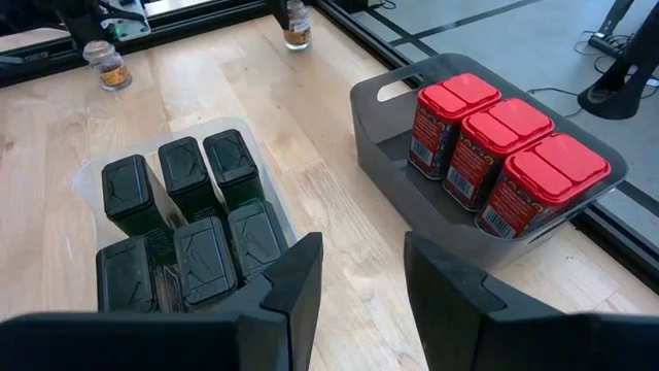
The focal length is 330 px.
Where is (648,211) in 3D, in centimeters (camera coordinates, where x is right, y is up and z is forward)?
(127.9, -10.1, 132.6)

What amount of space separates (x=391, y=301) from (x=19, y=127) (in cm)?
51.0

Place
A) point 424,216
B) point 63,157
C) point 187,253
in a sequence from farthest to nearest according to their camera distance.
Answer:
point 63,157, point 424,216, point 187,253

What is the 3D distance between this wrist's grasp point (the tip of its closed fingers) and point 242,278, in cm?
11.3

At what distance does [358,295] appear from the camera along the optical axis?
10.67 inches

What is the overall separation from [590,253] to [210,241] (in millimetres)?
312

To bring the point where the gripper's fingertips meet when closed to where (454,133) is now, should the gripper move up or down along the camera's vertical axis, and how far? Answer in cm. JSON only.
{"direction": "up", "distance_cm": 6.5}

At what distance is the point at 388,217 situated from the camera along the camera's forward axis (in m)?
0.32

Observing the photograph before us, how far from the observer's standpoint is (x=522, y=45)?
2.19m

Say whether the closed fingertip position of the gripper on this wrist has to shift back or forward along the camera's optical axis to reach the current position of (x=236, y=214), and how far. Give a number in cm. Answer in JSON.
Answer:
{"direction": "forward", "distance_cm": 11.2}

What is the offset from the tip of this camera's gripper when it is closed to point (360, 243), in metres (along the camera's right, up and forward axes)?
(0.017, -0.033, 0.192)

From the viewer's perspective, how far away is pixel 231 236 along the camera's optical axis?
0.736ft

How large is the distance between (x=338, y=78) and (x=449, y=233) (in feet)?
0.98

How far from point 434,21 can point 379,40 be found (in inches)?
92.61

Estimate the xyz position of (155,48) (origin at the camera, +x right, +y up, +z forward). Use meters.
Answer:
(-0.288, 0.228, 0.546)

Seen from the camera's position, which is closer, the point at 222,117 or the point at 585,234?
the point at 585,234

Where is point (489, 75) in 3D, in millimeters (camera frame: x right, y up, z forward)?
(153, 106, 317)

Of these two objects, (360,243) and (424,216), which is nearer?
(424,216)

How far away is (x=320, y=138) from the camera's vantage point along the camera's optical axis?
392mm

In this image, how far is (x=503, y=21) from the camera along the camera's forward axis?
7.957 ft

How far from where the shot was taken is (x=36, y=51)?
514mm

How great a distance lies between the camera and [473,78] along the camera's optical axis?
30.8 centimetres

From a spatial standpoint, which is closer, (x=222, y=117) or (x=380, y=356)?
(x=380, y=356)

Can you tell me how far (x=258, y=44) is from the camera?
0.54m

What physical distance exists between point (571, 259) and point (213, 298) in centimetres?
29.0

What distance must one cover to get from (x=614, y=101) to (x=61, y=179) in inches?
86.25

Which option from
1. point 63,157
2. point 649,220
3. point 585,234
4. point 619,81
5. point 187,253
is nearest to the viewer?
point 187,253
